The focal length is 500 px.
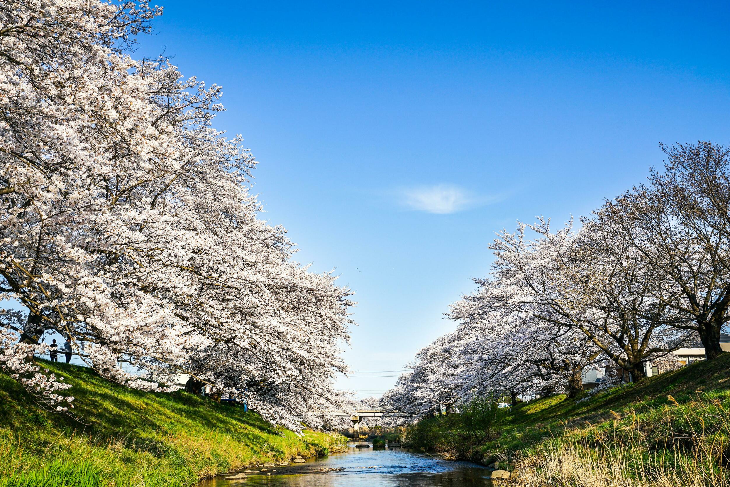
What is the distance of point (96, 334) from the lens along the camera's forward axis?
10702 mm

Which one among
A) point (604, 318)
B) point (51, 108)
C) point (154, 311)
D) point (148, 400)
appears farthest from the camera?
point (604, 318)

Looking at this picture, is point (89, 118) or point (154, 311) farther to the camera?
point (154, 311)

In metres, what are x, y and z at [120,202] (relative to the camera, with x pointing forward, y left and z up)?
(17.39, 8.50, 1.43)

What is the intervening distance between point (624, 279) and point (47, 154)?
2439 centimetres

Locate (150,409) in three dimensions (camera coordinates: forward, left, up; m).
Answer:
(21.18, 9.18, -7.10)

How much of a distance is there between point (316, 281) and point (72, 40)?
68.1 feet

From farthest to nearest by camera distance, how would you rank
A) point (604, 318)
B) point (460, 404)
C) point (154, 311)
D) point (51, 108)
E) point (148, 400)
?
point (460, 404), point (604, 318), point (148, 400), point (154, 311), point (51, 108)

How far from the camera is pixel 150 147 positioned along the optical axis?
9.99 metres

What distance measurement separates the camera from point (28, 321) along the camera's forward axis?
1405 cm

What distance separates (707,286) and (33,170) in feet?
85.2

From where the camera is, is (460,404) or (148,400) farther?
(460,404)

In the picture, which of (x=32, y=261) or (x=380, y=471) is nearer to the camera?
(x=32, y=261)

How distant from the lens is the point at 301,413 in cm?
2804

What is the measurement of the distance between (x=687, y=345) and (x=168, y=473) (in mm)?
47466

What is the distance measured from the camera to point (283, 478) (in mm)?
20627

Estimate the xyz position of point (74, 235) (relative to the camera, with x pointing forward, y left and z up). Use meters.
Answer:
(11.83, 6.90, 0.18)

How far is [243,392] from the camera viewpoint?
2063 centimetres

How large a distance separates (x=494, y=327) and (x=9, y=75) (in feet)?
102

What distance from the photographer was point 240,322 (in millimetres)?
17014

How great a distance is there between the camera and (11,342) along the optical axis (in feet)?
32.1

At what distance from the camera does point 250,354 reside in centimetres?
1932

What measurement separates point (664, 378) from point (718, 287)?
216 inches
